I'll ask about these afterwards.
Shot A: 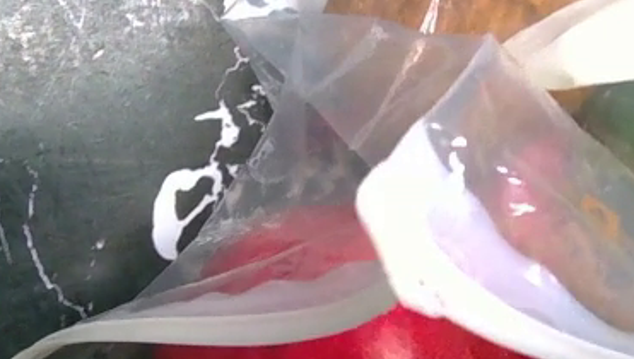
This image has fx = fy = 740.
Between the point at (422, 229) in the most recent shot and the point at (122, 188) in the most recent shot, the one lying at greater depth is the point at (122, 188) in the most recent shot.
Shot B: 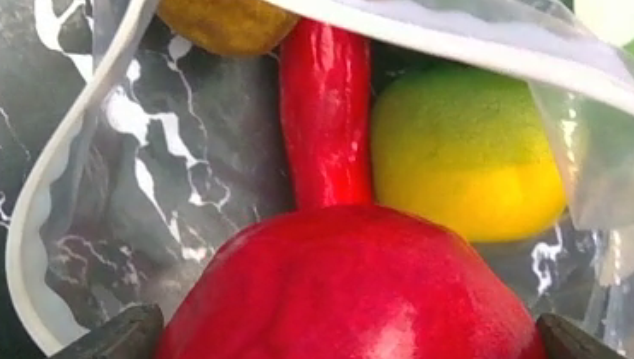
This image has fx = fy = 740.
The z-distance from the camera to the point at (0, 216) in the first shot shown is fifteen centimetres.
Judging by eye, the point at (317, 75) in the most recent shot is twenty-three centimetres from the camera.
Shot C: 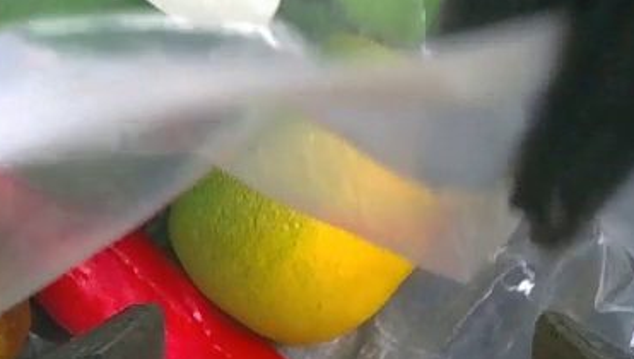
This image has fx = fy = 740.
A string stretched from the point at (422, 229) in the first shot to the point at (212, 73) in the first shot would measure nine centimetres.
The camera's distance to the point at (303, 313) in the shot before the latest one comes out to eleven centimetres.
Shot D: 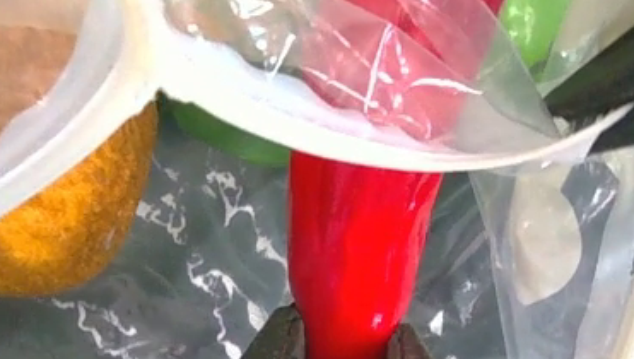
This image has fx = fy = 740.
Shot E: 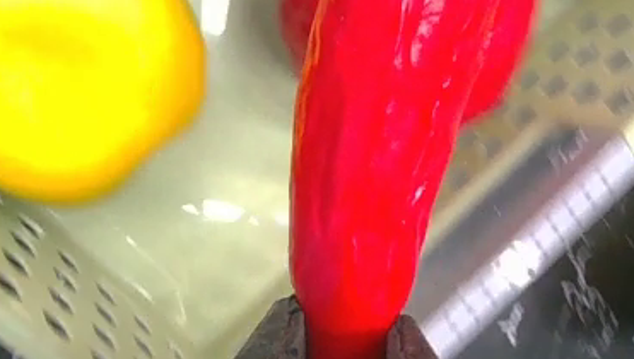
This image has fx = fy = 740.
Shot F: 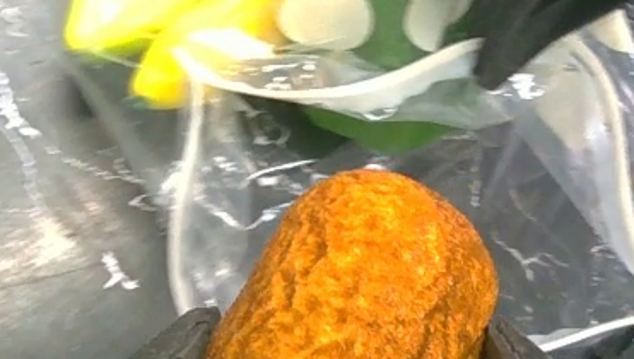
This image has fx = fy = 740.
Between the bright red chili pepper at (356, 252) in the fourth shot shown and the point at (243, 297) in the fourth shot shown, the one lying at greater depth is the point at (243, 297) in the fourth shot shown.
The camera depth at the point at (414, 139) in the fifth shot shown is twelve centimetres.
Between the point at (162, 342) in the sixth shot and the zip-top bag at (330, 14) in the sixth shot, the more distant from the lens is the zip-top bag at (330, 14) in the sixth shot.
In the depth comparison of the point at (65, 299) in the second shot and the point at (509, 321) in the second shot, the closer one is the point at (509, 321) in the second shot.
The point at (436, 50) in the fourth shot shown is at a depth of eleven centimetres.
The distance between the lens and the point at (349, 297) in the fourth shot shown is twelve centimetres.
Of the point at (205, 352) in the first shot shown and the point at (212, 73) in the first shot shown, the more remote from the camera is the point at (212, 73) in the first shot shown.
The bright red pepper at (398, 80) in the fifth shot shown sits eleven centimetres from the camera.
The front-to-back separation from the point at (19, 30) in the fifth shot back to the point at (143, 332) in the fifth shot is five centimetres.
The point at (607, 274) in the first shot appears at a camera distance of ten centimetres.
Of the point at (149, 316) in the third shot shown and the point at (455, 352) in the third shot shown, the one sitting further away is the point at (455, 352) in the third shot shown.
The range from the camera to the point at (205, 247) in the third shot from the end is twenty-five centimetres.
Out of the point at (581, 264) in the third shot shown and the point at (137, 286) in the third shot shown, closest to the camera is the point at (137, 286) in the third shot shown.
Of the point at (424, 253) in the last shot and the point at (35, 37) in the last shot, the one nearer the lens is the point at (424, 253) in the last shot.
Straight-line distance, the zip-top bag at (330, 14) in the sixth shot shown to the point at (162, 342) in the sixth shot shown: thirteen centimetres.
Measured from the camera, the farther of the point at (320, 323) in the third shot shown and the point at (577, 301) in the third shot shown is the point at (577, 301) in the third shot shown.
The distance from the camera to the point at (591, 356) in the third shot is eleven centimetres.
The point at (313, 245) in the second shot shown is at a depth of eleven centimetres.
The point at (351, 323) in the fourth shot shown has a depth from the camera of thirteen centimetres.
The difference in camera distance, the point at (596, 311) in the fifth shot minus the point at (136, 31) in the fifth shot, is twelve centimetres.
